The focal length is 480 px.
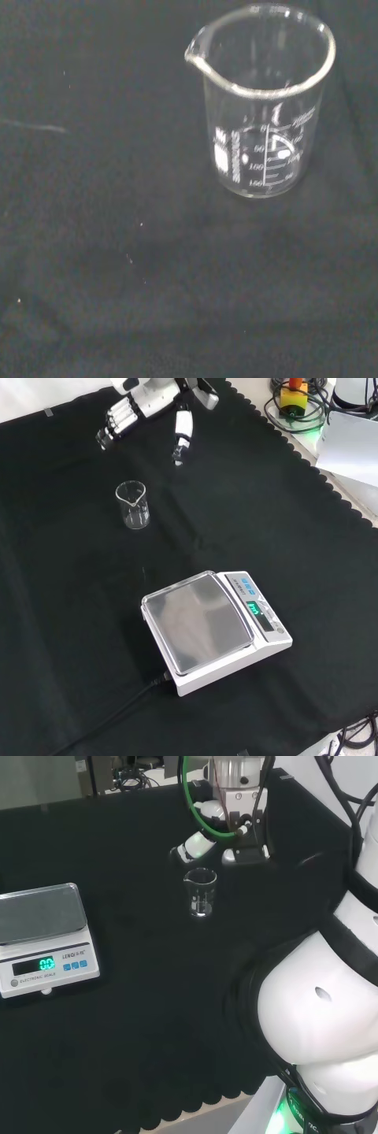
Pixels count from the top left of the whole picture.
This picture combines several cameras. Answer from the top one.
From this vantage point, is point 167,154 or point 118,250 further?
point 167,154

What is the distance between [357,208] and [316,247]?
0.125 feet

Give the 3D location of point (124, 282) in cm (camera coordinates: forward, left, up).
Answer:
(28.7, 3.8, -5.6)

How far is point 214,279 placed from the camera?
28.2 cm

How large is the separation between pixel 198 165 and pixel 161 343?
122 mm

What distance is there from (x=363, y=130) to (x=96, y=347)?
0.733ft

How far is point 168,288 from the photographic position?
0.282 meters

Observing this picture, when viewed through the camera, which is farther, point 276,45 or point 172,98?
point 172,98

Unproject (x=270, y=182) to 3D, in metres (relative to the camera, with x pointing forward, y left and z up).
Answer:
(0.298, -0.051, 0.004)

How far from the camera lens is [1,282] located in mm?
294

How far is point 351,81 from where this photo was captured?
0.359 meters

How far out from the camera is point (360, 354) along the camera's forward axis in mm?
253

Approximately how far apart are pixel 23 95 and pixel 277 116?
0.223 meters

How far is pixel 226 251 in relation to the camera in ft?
0.956

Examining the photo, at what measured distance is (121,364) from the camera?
0.261 meters

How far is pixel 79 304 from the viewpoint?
0.925ft
